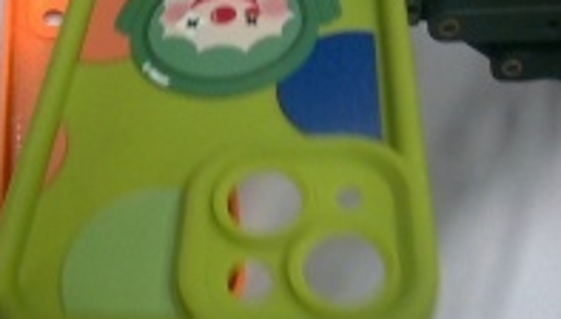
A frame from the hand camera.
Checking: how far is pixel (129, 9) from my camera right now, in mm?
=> 135 millimeters
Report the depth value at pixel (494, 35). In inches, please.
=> 6.5 inches
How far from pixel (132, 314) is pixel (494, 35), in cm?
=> 11.9 centimeters
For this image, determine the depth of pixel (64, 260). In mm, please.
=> 97 millimeters
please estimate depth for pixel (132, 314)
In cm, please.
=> 9.0 centimeters
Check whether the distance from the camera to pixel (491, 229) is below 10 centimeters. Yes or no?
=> No
